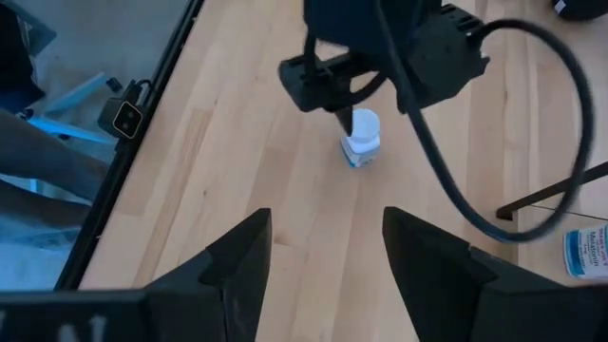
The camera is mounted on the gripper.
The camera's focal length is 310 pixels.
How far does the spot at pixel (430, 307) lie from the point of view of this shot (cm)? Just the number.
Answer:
8.0
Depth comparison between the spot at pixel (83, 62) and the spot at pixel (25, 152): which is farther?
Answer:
spot at pixel (83, 62)
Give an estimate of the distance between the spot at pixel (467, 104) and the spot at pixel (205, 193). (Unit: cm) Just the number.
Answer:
40.3
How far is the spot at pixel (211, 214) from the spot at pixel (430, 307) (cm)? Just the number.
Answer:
37.7
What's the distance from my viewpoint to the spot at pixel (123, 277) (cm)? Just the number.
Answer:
39.9
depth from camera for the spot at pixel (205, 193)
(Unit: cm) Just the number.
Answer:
43.2
